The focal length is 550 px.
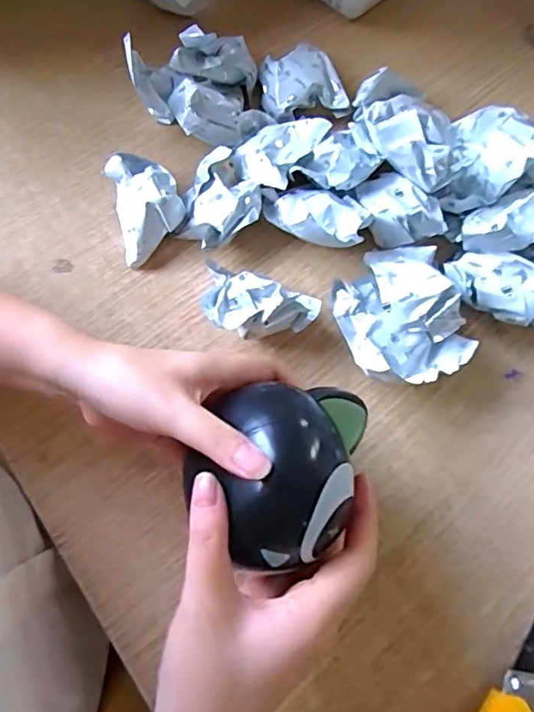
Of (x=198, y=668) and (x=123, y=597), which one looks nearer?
(x=198, y=668)

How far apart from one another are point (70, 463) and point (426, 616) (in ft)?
0.782

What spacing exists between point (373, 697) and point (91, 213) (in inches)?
14.41

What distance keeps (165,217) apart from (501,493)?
0.291 metres

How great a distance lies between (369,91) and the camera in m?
0.440

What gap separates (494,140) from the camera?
0.453 m

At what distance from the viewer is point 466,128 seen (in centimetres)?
46.0

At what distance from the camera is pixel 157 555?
38.0cm

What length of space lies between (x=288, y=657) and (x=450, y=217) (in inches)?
12.70

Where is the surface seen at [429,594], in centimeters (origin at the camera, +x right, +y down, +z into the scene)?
(9.1, 13.5, 40.0)

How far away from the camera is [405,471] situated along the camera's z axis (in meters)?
0.414

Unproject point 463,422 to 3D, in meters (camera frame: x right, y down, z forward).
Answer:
(0.127, 0.036, 0.429)

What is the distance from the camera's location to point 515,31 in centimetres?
51.9

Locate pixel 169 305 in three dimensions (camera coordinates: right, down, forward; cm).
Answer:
(-7.8, -4.2, 41.6)

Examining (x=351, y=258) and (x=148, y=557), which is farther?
(x=351, y=258)

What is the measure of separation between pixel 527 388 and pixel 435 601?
0.155 m

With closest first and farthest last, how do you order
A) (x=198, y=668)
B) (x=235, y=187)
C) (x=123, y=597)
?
1. (x=198, y=668)
2. (x=123, y=597)
3. (x=235, y=187)

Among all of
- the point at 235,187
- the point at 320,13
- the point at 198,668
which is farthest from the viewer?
the point at 320,13

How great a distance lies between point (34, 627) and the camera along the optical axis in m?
0.318

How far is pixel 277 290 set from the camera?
0.389m

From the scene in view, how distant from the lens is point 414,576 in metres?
0.401

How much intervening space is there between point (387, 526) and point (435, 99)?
35.6 cm

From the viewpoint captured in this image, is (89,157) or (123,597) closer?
(123,597)
